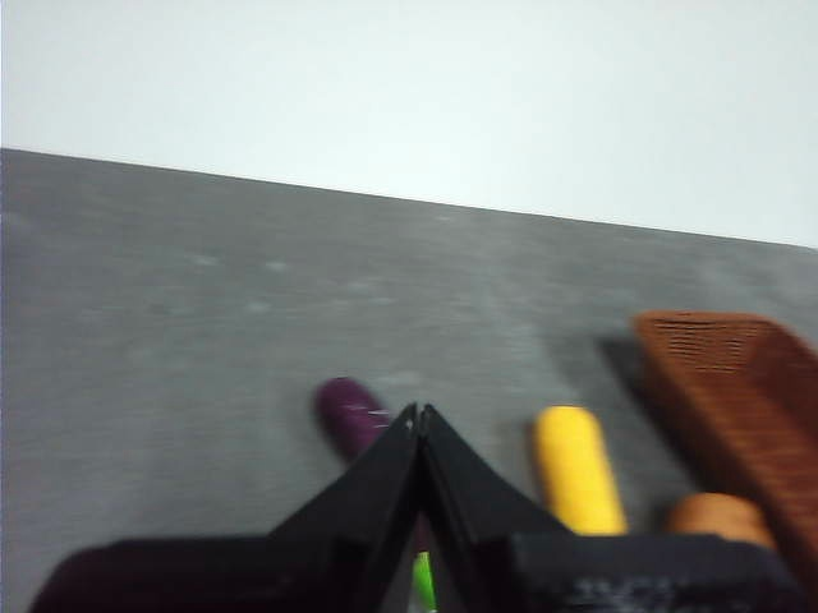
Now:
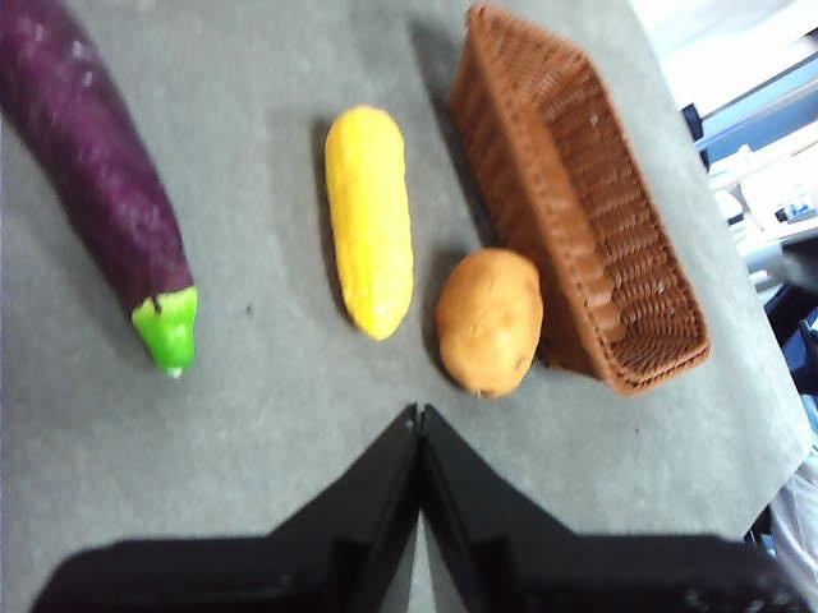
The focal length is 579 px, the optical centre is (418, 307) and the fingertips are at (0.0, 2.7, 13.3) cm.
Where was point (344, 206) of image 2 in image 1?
[549, 477]
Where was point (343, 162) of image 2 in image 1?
[543, 447]
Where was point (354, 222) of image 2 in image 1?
[555, 488]
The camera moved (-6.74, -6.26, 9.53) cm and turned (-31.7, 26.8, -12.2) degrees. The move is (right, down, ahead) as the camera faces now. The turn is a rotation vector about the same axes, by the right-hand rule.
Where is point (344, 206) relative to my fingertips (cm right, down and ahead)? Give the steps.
In image 1: (549, 477)
Lens distortion: small
With the camera's turn undone = (549, 477) rotated by (31.7, -26.8, 12.2) degrees = (264, 138)
Parallax in x = 264 - 344 = -80 px
Pixels from centre = 264 - 418 = -154 px
Depth = (focal length · move right - pixels from centre · move ahead) / parallax = (579 · (-6.74) - (-154) · 9.53) / (-80) = (-3902.46 - (-1467.62)) / (-80) = -2434.84 / (-80) = 30.4 cm
Right of the camera = (x - centre x) · depth / focal length = (344 - 418) · 30.4 / 579 = -3.9 cm
Down from the camera = (y - centre y) · depth / focal length = (206 - 307) · 30.4 / 579 = -5.3 cm
From the fingertips = (right, down, depth) - fingertips = (-3.9, -5.3, 30.4) - (0.0, 2.7, 13.3) = (-3.9, -8.0, 17.1) cm
Between the fingers? no
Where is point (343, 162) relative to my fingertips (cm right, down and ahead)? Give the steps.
In image 1: (543, 447)
Lens distortion: small
With the camera's turn undone = (543, 447) rotated by (31.7, -26.8, 12.2) degrees = (264, 107)
Parallax in x = 264 - 343 = -79 px
Pixels from centre = 264 - 418 = -154 px
Depth = (focal length · move right - pixels from centre · move ahead) / parallax = (579 · (-6.74) - (-154) · 9.53) / (-79) = (-3902.46 - (-1467.62)) / (-79) = -2434.84 / (-79) = 30.8 cm
Right of the camera = (x - centre x) · depth / focal length = (343 - 418) · 30.8 / 579 = -4.0 cm
Down from the camera = (y - centre y) · depth / focal length = (162 - 307) · 30.8 / 579 = -7.7 cm
From the fingertips = (right, down, depth) - fingertips = (-4.0, -7.7, 30.8) - (0.0, 2.7, 13.3) = (-4.0, -10.4, 17.5) cm
Between the fingers? no
